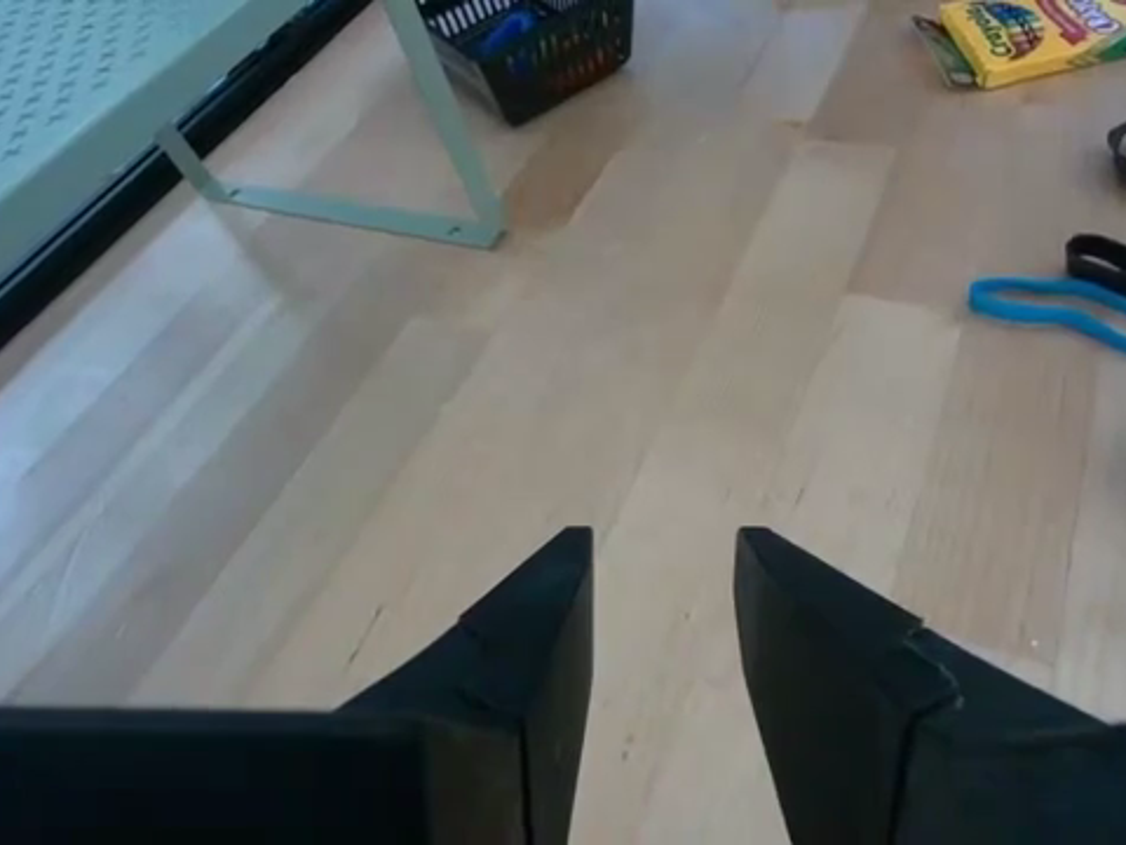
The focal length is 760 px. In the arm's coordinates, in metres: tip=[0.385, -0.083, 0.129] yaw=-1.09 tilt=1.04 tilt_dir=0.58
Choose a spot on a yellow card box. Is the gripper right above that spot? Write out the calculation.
Yellow card box: pixel (1019, 38)
Spot straight below the gripper: (712, 798)
Gap right in the picture ~ 0.186 m
Gap up in the picture ~ 0.327 m
Picture right, in the arm's axes = (cos(yaw), sin(yaw)) = (cos(-1.09), sin(-1.09)) = (0.462, -0.887)
Picture up, in the arm's axes = (-sin(yaw), cos(yaw)) = (0.887, 0.462)
Move = gap right * picture right + gap up * picture up = 0.186 * (0.462, -0.887) + 0.327 * (0.887, 0.462) = (0.376, -0.014) m
Goal = tip + move = (0.385, -0.083) + (0.376, -0.014) = (0.761, -0.097) m
Distance to move = sqrt(0.376**2 + (-0.014)**2) = 0.376 m
Lined up (within 0.02 m)? 0.376 >= 0.02, so no
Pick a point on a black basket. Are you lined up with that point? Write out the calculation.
Black basket: pixel (524, 73)
Spot straight below the gripper: (712, 798)
Gap right in the picture ~ -0.063 m
Gap up in the picture ~ 0.366 m
Picture right, in the arm's axes = (cos(yaw), sin(yaw)) = (cos(-1.09), sin(-1.09)) = (0.462, -0.887)
Picture up, in the arm's axes = (-sin(yaw), cos(yaw)) = (0.887, 0.462)
Move = gap right * picture right + gap up * picture up = -0.063 * (0.462, -0.887) + 0.366 * (0.887, 0.462) = (0.296, 0.225) m
Goal = tip + move = (0.385, -0.083) + (0.296, 0.225) = (0.681, 0.142) m
Distance to move = sqrt(0.296**2 + 0.225**2) = 0.372 m
Lined up (within 0.02 m)? 0.372 >= 0.02, so no
